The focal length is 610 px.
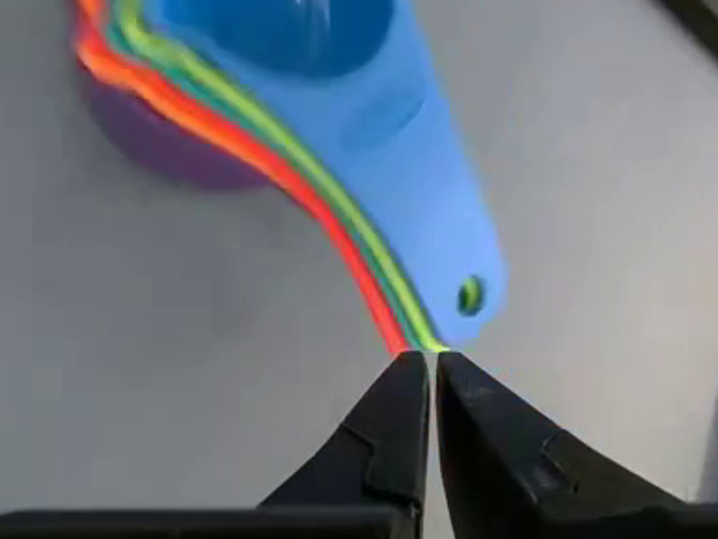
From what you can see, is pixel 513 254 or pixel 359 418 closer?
pixel 359 418

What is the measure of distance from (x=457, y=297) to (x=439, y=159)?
0.115ft

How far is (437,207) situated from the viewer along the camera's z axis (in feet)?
0.498

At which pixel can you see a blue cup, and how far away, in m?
(325,15), 0.152 m

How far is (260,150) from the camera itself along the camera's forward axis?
0.443 ft

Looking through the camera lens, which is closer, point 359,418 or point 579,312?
point 359,418

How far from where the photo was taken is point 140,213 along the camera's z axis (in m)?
0.180

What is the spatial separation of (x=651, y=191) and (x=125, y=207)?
0.231 meters

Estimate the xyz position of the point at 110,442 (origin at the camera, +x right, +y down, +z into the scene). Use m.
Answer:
(-0.067, 0.047, 0.167)

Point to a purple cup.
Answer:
(157, 137)

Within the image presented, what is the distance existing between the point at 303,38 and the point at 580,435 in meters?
0.185

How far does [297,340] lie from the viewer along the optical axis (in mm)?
195

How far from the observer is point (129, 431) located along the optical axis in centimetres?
17.0

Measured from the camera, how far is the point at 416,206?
14.8 cm

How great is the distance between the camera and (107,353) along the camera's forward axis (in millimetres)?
170

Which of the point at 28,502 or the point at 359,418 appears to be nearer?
the point at 359,418

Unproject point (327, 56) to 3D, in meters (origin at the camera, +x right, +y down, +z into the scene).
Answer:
(-0.007, -0.051, 0.148)

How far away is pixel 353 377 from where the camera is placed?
202 mm

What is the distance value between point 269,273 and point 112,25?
89 millimetres
